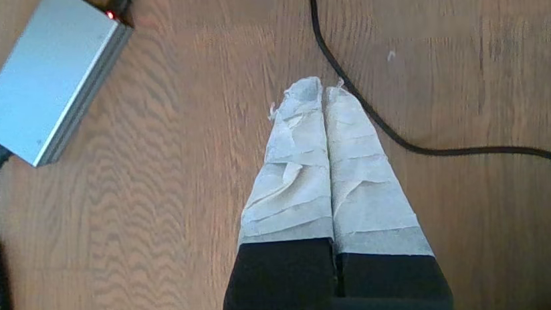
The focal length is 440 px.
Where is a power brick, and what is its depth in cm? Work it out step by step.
Location: (49, 73)
Edges: (8, 150), (92, 5)
Size in the image = √((92 − 8)² + (150 − 5)²) = 168 px
Real size ≈ 21.9 cm
Depth = focal length × real size ÷ size in the image = 440 × 21.9 ÷ 168 = 57.4 cm
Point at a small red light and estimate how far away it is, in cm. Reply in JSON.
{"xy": [110, 14], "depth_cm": 55.5}
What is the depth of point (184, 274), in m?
0.61
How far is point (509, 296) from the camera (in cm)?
58.2
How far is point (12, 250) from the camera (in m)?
0.62
